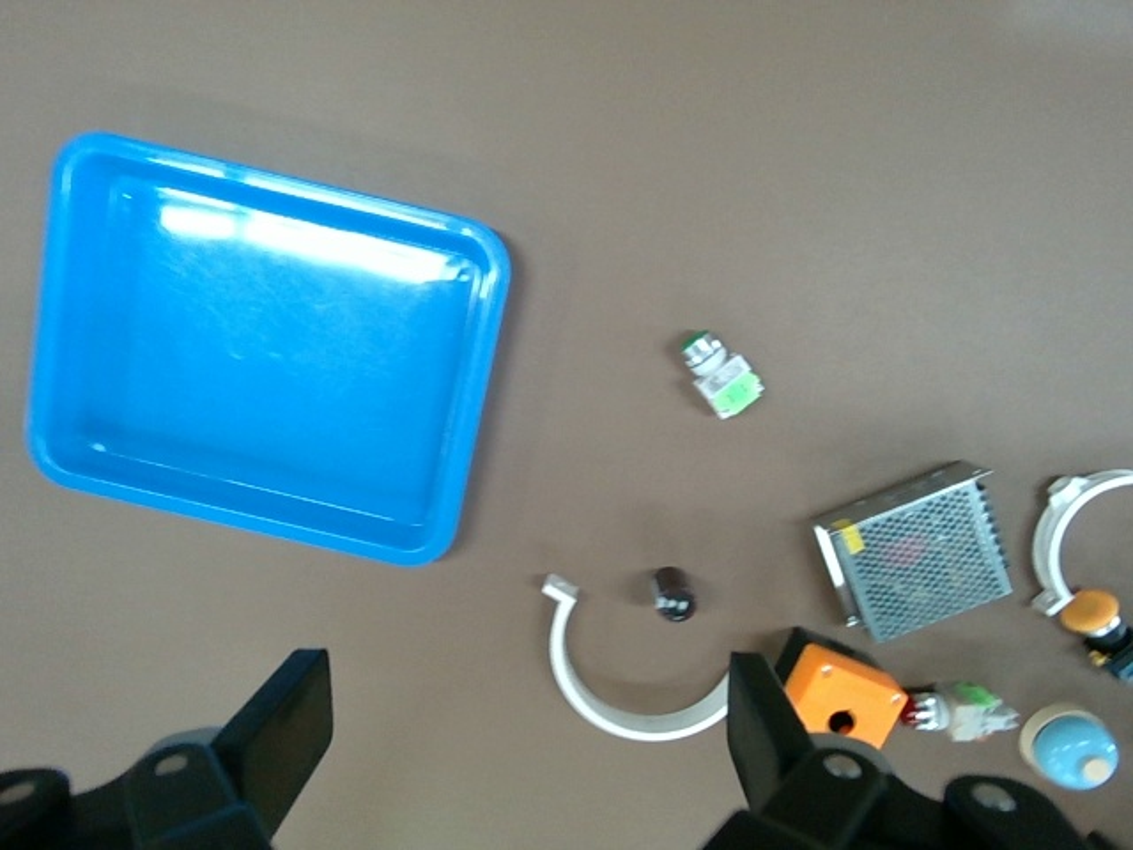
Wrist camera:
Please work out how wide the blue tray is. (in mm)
333mm.
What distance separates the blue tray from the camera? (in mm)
527mm.
